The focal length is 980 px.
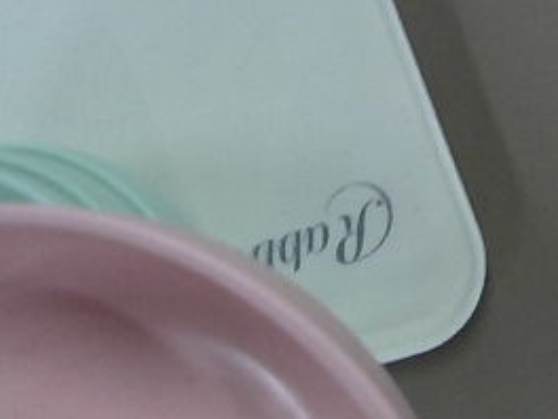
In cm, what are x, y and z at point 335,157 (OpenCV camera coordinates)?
(2.0, -1.9, 35.4)

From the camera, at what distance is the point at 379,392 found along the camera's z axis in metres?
0.198

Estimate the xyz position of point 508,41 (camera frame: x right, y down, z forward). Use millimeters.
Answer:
(79, -57, 327)

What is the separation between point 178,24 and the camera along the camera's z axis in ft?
1.193

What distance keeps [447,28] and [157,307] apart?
6.43 inches

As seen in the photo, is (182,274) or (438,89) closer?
(182,274)

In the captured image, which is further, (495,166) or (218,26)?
(218,26)

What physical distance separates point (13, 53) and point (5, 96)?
0.056 ft

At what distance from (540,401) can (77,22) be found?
0.221m

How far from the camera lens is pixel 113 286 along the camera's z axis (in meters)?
0.219

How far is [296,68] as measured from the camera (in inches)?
13.86

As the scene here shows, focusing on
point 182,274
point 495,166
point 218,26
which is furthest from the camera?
point 218,26

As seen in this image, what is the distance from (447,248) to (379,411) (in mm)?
159

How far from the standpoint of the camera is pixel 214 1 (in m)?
0.357

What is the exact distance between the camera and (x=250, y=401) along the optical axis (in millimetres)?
221

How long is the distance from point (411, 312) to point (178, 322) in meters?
0.152

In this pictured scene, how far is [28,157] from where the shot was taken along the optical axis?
12.38 inches

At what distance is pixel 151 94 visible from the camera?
0.373m

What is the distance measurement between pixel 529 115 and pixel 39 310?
181mm

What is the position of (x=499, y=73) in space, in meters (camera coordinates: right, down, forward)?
(0.076, -0.047, 0.330)

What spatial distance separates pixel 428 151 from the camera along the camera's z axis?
0.343 meters

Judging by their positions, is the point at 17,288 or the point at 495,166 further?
the point at 495,166

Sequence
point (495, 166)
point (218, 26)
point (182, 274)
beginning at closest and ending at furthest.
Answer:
point (182, 274)
point (495, 166)
point (218, 26)
